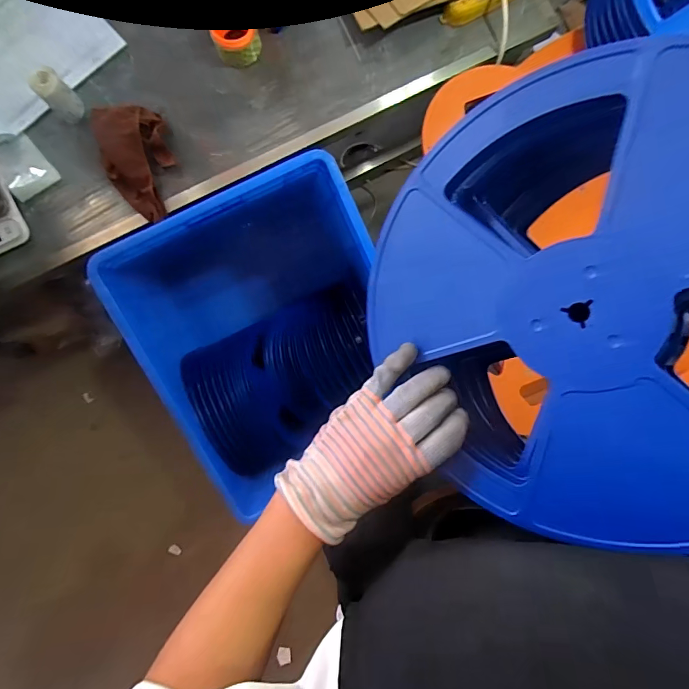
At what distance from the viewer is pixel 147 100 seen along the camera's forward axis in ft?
2.631

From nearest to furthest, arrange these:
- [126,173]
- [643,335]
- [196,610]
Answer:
[643,335] < [196,610] < [126,173]

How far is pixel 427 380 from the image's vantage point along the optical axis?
33.6cm

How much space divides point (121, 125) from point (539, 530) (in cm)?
87.5

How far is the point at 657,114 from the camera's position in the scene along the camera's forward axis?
248 millimetres

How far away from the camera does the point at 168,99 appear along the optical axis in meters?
0.805

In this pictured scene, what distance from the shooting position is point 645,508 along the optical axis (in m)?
0.275

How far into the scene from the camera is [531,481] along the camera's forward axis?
0.311 meters

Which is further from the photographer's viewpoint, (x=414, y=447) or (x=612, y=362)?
(x=414, y=447)

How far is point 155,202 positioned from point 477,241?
2.193 feet

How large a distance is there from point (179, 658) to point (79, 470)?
104.4cm

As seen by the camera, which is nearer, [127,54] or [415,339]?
[415,339]

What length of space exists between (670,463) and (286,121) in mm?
837

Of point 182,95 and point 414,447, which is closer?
point 414,447

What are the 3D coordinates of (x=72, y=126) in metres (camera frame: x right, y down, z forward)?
(-0.517, -0.414, 0.793)

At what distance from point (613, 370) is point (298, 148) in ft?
2.488

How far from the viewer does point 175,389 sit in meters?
0.814

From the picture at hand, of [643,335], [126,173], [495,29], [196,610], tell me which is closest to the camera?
[643,335]

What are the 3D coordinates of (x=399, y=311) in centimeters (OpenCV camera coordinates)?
(4.7, -2.8, 35.6)

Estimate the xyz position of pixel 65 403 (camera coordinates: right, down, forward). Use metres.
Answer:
(-0.775, 0.163, 1.159)

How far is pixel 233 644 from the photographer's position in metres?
0.294

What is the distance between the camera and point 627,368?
0.876 ft

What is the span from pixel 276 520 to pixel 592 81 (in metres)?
0.380
